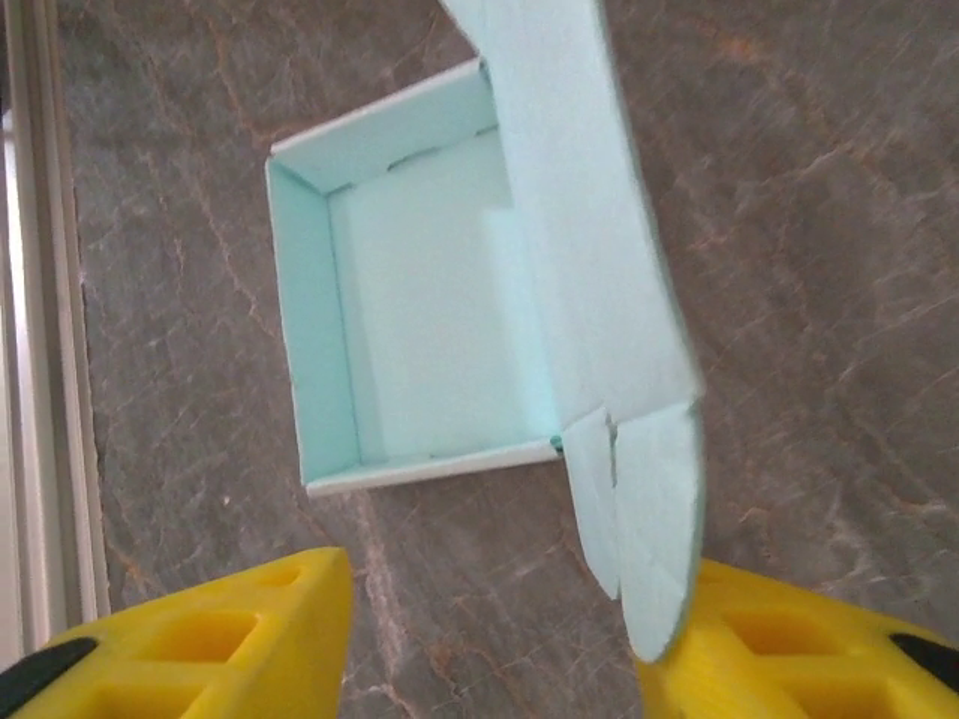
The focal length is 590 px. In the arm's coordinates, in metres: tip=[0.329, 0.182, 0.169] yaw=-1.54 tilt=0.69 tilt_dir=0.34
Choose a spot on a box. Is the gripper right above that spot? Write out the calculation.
Box: pixel (481, 315)
Going straight down, the gripper lands at: (579, 513)
Gap right in the picture ~ -0.038 m
Gap up in the picture ~ 0.083 m
Picture right, in the arm's axes = (cos(yaw), sin(yaw)) = (cos(-1.54), sin(-1.54)) = (0.031, -1.000)
Picture up, in the arm's axes = (-sin(yaw), cos(yaw)) = (1.000, 0.031)
Move = gap right * picture right + gap up * picture up = -0.038 * (0.031, -1.000) + 0.083 * (1.000, 0.031) = (0.082, 0.041) m
Target = tip + move = (0.329, 0.182) + (0.082, 0.041) = (0.411, 0.223) m
Distance to move = sqrt(0.082**2 + 0.041**2) = 0.092 m
Lined up (within 0.02 m)? 0.092 >= 0.02, so no
